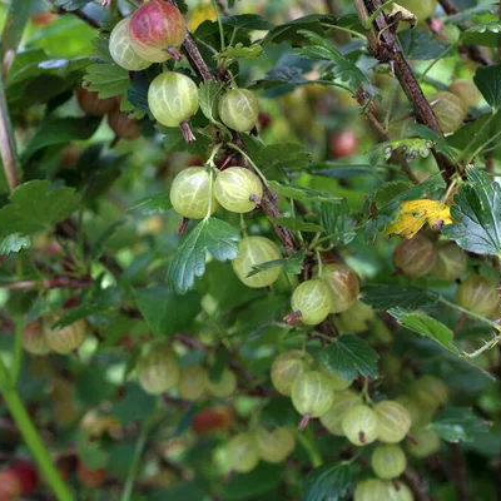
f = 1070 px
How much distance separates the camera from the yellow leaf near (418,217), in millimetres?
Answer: About 377 mm.
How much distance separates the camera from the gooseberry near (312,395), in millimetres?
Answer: About 402 mm.
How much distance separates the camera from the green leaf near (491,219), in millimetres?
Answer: About 372 mm.
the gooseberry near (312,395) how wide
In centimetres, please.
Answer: Probably around 1.6 cm.
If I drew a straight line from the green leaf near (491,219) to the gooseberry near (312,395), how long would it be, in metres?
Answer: 0.094 m or so.
